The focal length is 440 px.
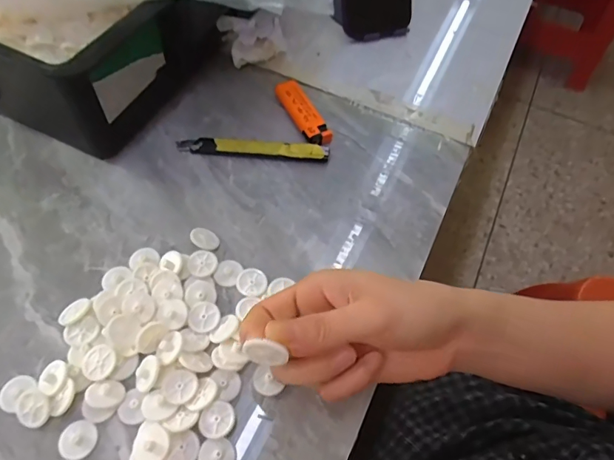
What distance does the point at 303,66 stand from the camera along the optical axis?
0.478 m

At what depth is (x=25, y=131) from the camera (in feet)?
1.306

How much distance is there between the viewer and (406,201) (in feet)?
1.244

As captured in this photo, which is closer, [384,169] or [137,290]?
[137,290]

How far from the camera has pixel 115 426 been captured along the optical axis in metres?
0.271

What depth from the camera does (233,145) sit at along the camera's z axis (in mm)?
394

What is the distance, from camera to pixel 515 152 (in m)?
1.533

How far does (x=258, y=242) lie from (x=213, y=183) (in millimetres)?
72

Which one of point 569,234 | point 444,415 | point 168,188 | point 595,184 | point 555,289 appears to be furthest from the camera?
point 595,184

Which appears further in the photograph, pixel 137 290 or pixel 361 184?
pixel 361 184

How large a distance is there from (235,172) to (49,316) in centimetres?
17.9

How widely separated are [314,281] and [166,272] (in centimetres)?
12.0

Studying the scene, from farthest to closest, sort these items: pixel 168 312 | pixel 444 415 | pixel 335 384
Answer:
pixel 444 415 > pixel 168 312 > pixel 335 384

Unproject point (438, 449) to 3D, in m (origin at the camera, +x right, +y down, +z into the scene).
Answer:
(0.117, 0.195, 0.394)

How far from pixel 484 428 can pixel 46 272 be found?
394 millimetres

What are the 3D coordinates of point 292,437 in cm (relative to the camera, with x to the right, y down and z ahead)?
(-0.9, 12.8, 27.4)

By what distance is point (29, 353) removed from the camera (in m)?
0.293

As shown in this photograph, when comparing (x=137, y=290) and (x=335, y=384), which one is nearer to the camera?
(x=335, y=384)

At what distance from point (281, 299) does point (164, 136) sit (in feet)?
0.748

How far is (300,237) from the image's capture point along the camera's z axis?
0.355m

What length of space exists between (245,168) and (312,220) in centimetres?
7.9

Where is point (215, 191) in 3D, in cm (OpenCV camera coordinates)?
(-7.7, -3.2, 37.5)

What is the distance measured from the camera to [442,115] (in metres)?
0.437
